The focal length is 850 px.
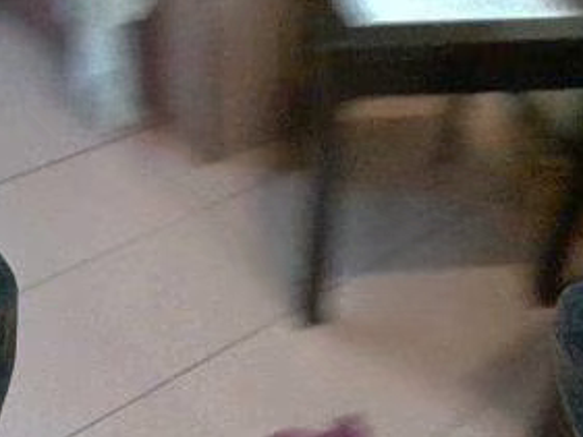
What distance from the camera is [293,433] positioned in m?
0.966

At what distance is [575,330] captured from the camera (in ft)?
0.329

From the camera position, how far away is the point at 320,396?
1012 mm

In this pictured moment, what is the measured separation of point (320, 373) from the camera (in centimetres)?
103.8

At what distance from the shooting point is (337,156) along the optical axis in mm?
942

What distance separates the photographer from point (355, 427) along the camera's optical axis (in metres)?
0.982

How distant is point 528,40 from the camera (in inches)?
36.69

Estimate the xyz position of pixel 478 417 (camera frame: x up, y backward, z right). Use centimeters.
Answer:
(-23.6, -100.3, 22.0)

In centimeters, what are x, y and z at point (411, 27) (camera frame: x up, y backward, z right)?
(20.7, -93.2, 13.0)

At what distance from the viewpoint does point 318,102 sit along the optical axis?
94.3 cm

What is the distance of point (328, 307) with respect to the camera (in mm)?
1131
